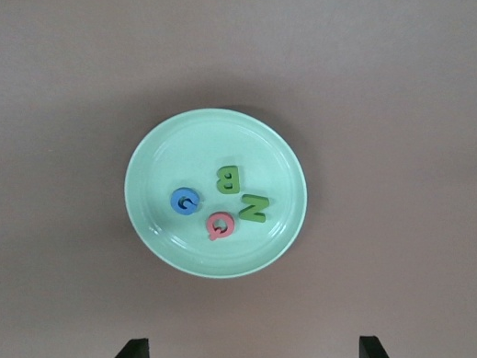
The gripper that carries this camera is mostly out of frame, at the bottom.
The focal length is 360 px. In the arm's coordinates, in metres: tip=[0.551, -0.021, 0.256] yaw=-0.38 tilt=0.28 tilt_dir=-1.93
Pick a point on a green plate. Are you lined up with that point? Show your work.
Green plate: pixel (157, 144)
Where the gripper would land: (263, 178)
Gap right in the picture ≈ -0.112 m
Gap up in the picture ≈ 0.044 m
Picture right, in the arm's axes = (cos(yaw), sin(yaw)) = (cos(-0.38), sin(-0.38)) = (0.929, -0.371)
Picture up, in the arm's axes = (-sin(yaw), cos(yaw)) = (0.371, 0.929)
Move = gap right × picture right + gap up × picture up = -0.112 × (0.929, -0.371) + 0.044 × (0.371, 0.929) = (-0.088, 0.082) m
Target = tip + move = (0.551, -0.021) + (-0.088, 0.082) = (0.463, 0.061) m
Distance to move = √((-0.088)² + 0.082²) = 0.120 m
Lined up (within 0.02 m)? 0.120 ≥ 0.02, so no
